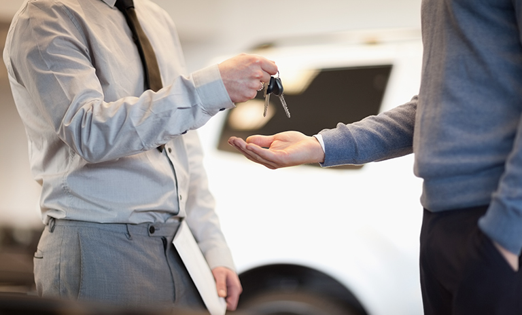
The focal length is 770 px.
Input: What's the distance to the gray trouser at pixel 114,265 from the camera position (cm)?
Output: About 159.4 centimeters.
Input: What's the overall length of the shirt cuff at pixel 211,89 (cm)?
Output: About 9.2 centimeters.
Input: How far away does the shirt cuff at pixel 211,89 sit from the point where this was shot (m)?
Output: About 1.559 meters.
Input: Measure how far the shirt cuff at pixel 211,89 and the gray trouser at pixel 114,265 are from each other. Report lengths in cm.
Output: About 41.6 centimeters.
